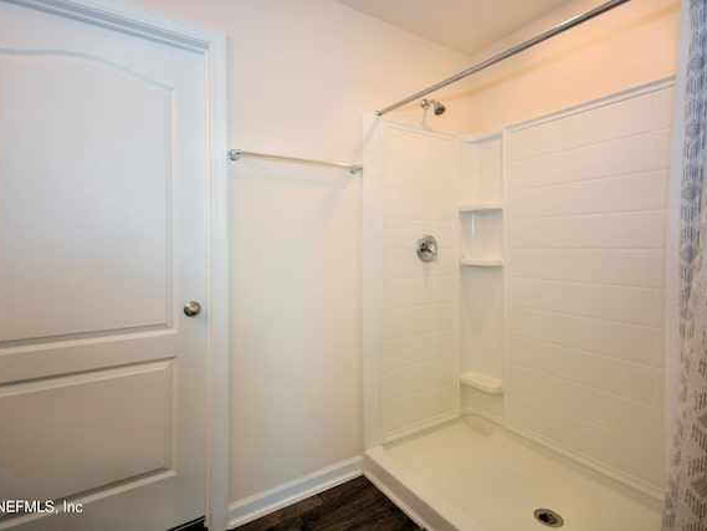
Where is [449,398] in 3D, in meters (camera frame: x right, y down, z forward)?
(0.59, 0.82, 2.18)

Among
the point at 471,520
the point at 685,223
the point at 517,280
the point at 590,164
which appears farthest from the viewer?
the point at 517,280

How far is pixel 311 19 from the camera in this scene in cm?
164

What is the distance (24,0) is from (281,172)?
99 centimetres

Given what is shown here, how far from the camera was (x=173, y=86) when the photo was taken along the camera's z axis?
4.52 ft

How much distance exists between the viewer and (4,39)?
1.11 meters

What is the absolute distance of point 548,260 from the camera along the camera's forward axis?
73.1 inches

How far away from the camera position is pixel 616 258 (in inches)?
63.1

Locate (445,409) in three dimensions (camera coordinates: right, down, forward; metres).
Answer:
(0.56, 0.88, 2.17)

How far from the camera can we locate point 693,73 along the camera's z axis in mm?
923

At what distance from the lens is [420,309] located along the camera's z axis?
2.04m

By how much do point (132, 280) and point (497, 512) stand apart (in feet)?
5.80

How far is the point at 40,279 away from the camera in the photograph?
1175 millimetres

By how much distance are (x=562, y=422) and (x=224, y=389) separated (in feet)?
5.48

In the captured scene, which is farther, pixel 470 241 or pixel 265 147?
pixel 470 241

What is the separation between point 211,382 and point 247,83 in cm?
128

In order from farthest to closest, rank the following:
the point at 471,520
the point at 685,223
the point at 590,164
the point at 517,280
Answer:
1. the point at 517,280
2. the point at 590,164
3. the point at 471,520
4. the point at 685,223

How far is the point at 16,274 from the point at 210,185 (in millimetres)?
706

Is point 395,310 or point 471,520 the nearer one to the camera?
point 471,520

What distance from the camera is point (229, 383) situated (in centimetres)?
148

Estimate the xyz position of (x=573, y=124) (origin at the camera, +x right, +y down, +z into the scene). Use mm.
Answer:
(1071, -686, 1745)

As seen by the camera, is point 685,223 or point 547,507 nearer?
point 685,223

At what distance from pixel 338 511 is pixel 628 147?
2.07 m
